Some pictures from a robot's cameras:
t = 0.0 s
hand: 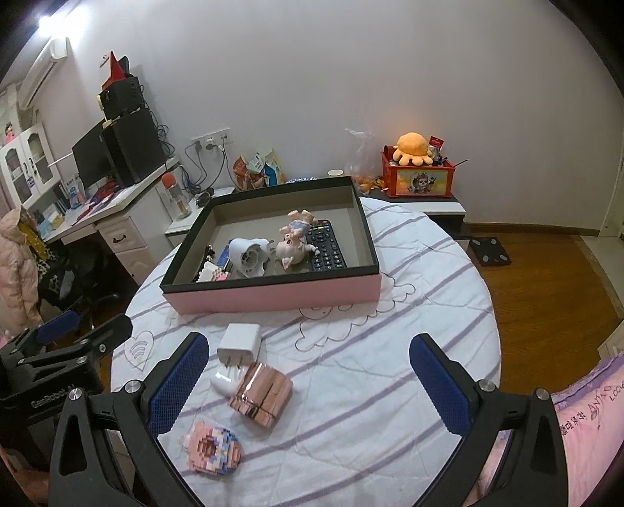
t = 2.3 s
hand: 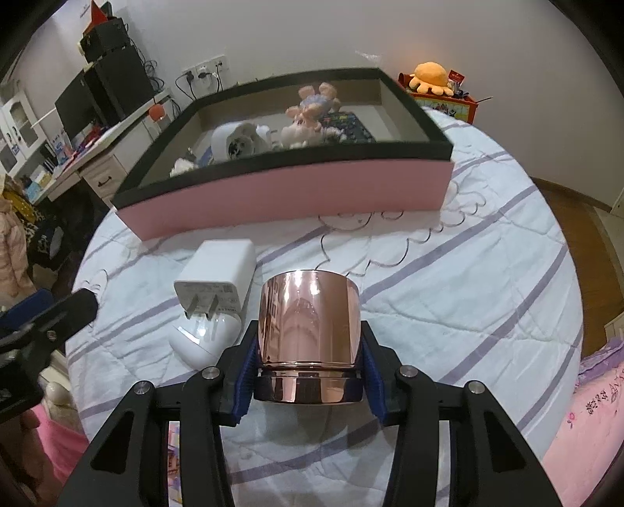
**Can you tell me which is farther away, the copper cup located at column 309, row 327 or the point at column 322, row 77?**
the point at column 322, row 77

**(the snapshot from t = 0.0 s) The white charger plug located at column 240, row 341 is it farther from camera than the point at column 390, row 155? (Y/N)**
N

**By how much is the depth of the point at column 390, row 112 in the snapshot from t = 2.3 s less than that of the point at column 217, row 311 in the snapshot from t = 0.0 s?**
6.8 centimeters

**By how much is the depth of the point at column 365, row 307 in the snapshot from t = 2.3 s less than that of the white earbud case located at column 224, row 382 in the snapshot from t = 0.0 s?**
8.3 centimeters

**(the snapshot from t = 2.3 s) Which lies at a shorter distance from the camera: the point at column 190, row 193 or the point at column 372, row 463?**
the point at column 372, row 463

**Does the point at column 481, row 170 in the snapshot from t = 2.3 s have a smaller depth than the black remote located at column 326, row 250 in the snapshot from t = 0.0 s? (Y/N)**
Y

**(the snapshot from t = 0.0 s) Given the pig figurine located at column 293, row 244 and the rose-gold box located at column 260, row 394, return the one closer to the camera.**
the rose-gold box

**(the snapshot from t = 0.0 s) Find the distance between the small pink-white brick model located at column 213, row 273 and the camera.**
about 31.1 centimeters

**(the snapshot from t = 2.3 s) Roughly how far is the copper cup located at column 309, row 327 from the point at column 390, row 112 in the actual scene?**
about 27.8 centimeters

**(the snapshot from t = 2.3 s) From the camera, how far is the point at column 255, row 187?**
about 15.8 centimeters

